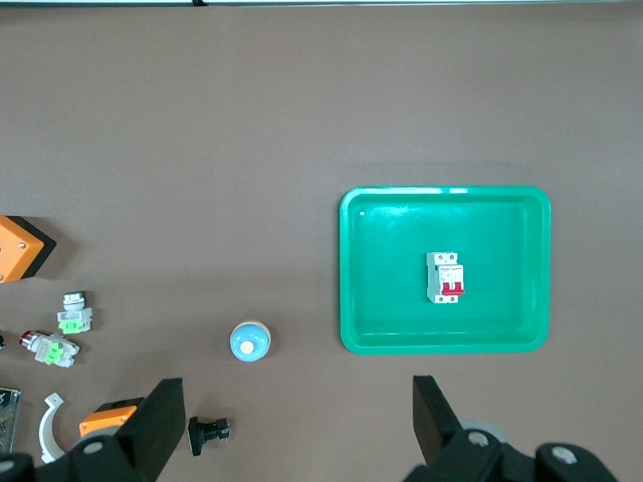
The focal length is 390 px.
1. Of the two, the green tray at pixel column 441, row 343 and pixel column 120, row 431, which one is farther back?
The green tray at pixel column 441, row 343.
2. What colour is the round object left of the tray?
It is blue with a white centre.
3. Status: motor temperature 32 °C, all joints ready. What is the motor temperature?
32 °C
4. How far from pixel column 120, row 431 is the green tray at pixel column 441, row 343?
57.2 cm.
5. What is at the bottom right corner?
It is a black gripper finger with screws in it.
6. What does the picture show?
A robot gripper's black fingers are over a grey-brown surface with a green tray holding a small white device, and several small parts scattered to the left.
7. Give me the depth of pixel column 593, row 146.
62.9 cm.
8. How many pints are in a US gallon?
8 pints
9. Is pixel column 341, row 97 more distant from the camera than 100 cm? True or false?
False.
